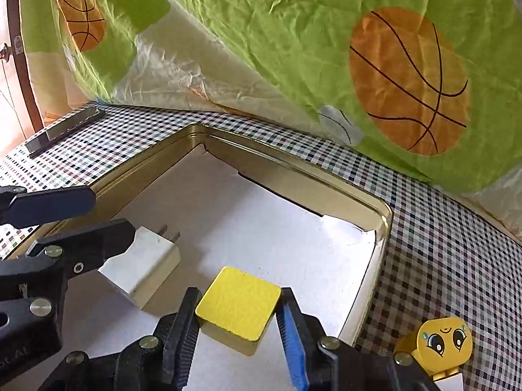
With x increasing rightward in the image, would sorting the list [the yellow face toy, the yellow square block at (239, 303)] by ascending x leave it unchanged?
no
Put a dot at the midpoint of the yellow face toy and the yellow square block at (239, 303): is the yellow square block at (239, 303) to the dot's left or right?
left
